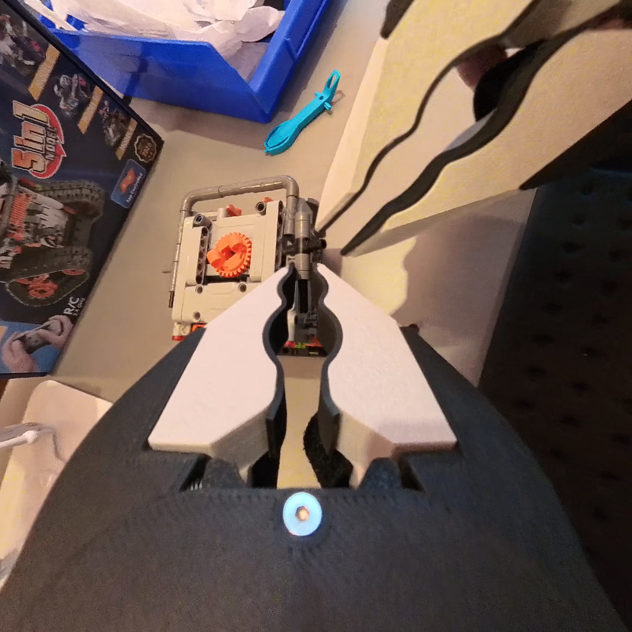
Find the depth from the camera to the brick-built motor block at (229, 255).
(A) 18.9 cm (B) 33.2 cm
A
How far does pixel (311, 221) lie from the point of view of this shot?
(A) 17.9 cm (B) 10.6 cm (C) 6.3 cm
A
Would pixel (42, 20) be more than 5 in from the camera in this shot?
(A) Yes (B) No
A
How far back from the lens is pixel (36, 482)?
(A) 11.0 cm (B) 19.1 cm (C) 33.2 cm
C
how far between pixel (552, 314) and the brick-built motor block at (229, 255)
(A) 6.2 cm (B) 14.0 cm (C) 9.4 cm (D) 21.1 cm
D
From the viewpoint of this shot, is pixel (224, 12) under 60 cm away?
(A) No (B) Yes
B
